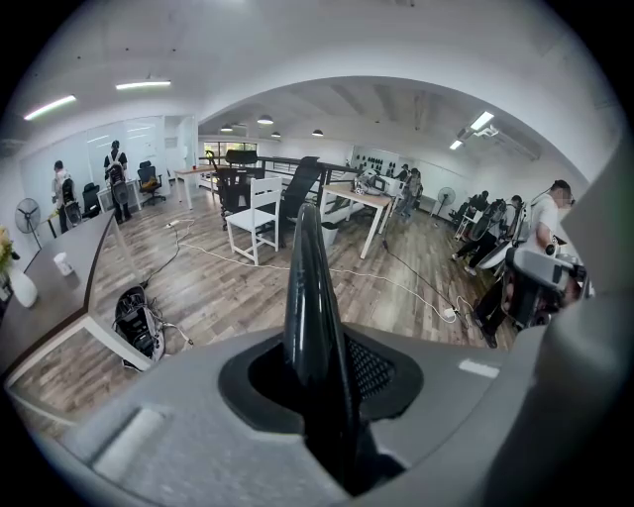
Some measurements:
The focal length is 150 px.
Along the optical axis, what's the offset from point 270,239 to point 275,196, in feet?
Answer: -1.9
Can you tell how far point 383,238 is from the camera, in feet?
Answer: 8.5
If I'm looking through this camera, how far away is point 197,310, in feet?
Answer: 3.2
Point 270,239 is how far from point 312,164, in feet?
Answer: 3.7
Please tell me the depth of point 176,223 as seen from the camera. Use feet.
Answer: 6.7
